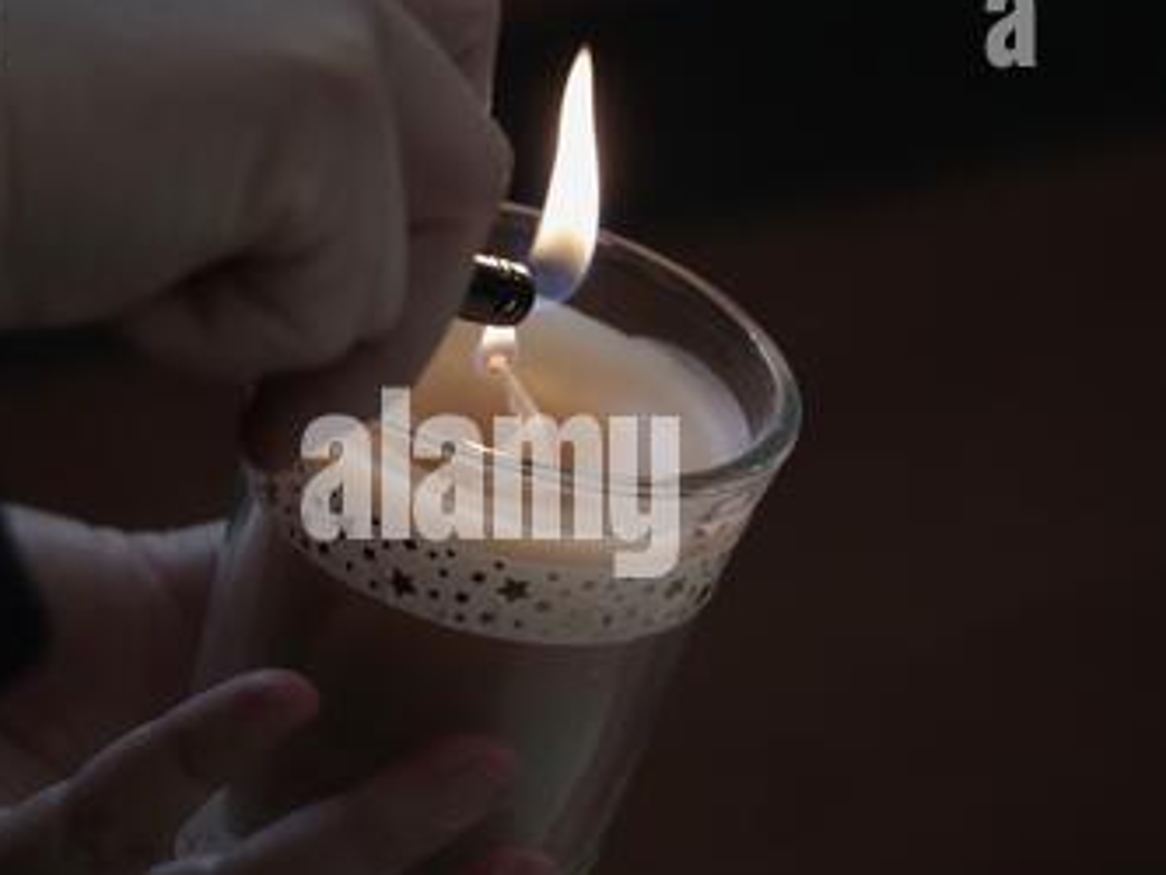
As the crow flies, the flame seen at <572, 190> to the glass rim seen at <761, 348> is 0.036 m.
The flame seen at <572, 190> sits 0.469 m from the camera.
From the viewpoint of this photo, the glass rim is 0.482 m away.
As far as I can tell, point <425, 124> is 0.426 m from the camera.
Point <376, 617> sits 0.454 m from the camera.
Measured from the camera, the candle seen at <502, 589> is 0.445 m away.
The white wax appears at a camera distance of 0.476 m.
In this photo, of point <75, 239> and point <1101, 866>, the one closer to the camera is point <75, 239>.
